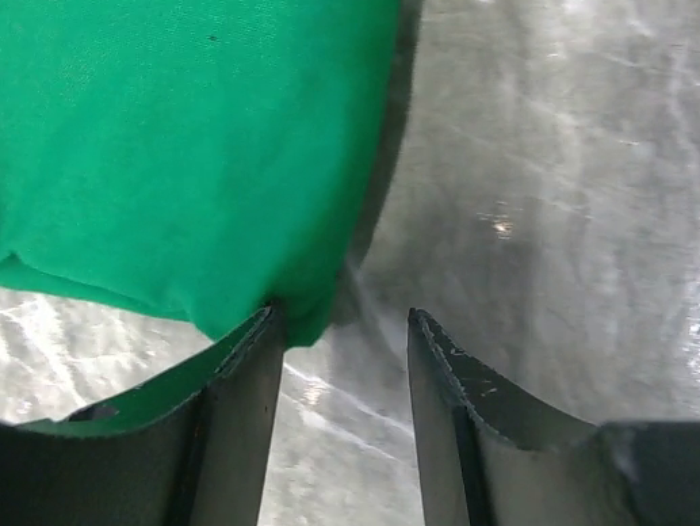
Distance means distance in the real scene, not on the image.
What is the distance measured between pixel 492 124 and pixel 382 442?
10.4 centimetres

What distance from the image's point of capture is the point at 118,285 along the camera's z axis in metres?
0.189

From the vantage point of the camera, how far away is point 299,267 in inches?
6.35

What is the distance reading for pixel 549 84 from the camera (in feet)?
0.458

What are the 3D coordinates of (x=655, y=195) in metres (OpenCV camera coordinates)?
(0.079, -0.017, 0.133)

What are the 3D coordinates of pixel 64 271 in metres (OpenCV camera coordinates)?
(-0.105, 0.003, 0.196)

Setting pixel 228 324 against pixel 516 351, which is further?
pixel 228 324

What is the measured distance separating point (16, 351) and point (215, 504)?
0.192 m

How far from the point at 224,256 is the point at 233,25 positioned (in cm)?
7.0

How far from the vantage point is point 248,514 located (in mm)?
110

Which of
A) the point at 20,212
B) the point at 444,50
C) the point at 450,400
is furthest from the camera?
the point at 20,212

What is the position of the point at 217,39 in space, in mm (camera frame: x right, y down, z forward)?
(-40, -68, 161)

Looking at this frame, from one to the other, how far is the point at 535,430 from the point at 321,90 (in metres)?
0.113

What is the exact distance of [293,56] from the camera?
0.151 m

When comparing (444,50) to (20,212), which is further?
(20,212)

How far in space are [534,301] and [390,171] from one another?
0.185 ft

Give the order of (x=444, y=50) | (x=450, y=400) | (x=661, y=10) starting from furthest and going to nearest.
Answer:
(x=444, y=50), (x=661, y=10), (x=450, y=400)

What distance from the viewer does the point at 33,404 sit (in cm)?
23.3

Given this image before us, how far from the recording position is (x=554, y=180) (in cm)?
14.2

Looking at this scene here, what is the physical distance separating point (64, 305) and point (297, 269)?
0.117 metres

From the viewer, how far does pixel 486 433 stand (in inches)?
2.61

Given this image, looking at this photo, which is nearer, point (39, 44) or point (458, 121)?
point (458, 121)

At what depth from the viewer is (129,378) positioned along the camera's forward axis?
0.209 m
